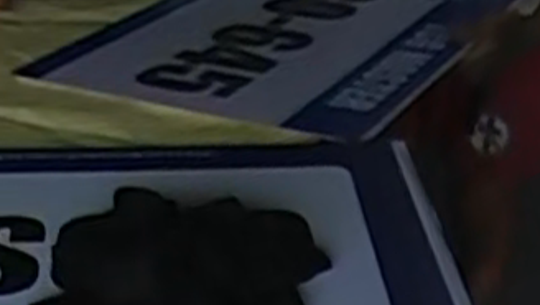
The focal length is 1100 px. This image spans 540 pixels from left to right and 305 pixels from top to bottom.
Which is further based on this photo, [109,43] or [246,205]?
[109,43]

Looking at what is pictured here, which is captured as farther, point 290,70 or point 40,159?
point 290,70

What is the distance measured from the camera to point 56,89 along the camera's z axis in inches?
45.49

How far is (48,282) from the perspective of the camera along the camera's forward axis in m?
0.799

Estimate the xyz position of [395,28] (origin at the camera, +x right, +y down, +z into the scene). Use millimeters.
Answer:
(155, -152, 1365)

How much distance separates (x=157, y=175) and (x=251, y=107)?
21.6 cm

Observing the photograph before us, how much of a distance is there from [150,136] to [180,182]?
0.163 meters

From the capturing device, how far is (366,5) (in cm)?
141.4

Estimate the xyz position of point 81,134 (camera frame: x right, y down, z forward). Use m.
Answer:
(-0.185, -0.018, 1.087)

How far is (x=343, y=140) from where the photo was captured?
1.077 m

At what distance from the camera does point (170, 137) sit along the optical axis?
1086 mm

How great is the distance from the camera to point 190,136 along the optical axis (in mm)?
1078

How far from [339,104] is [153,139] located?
203mm

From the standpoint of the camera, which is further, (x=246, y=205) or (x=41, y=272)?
(x=246, y=205)

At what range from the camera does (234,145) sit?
3.418 feet

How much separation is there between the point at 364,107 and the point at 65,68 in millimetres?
344

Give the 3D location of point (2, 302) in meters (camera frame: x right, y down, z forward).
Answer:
(-0.193, 0.108, 0.794)

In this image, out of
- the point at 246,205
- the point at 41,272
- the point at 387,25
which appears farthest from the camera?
the point at 387,25

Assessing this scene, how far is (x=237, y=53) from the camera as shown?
4.100 ft

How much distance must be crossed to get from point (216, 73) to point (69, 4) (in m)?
0.270

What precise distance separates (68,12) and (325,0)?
1.067 ft

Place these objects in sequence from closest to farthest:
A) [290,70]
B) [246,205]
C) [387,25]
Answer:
1. [246,205]
2. [290,70]
3. [387,25]

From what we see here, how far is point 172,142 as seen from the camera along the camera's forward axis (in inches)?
42.22
